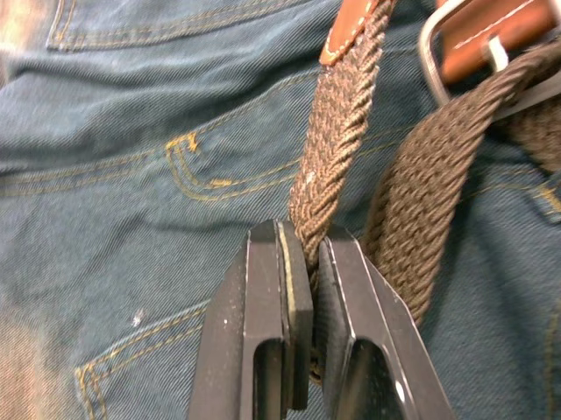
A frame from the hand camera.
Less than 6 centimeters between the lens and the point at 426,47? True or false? false
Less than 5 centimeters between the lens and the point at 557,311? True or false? false
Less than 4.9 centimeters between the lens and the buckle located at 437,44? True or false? false
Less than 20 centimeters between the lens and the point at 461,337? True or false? true
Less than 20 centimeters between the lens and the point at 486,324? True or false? true
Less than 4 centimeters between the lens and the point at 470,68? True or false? false
